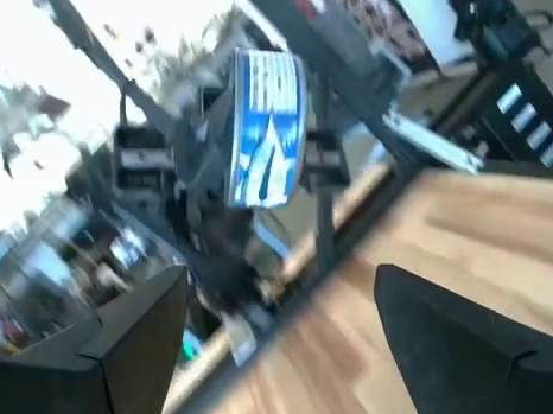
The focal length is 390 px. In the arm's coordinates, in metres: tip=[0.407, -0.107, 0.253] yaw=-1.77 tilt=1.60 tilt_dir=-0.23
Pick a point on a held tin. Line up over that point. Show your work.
Held tin: at (264, 128)
Going straight down, the gripper lands: below the image
Error right in the image: about 0.024 m
Error up in the image: about 0.101 m
Image right, in the arm's axes = (cos(yaw), sin(yaw)) = (cos(-1.77), sin(-1.77)) = (-0.198, -0.980)
Image up, in the arm's axes = (-sin(yaw), cos(yaw)) = (0.980, -0.198)
Move = error right * image right + error up * image up = 0.024 * (-0.198, -0.980) + 0.101 * (0.980, -0.198) = (0.094, -0.044) m
New position = tip + move = (0.407, -0.107) + (0.094, -0.044) = (0.501, -0.151) m
Length of the move = sqrt(0.094^2 + (-0.044)^2) = 0.104 m
Lined up before the move (within 0.02 m)? 0.104 >= 0.02, so no
